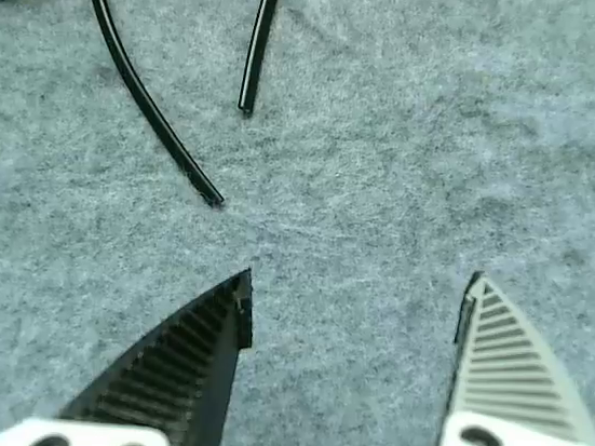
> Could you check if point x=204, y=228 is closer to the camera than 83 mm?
no
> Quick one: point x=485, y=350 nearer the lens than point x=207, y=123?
yes
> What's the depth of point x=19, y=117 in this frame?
148 mm
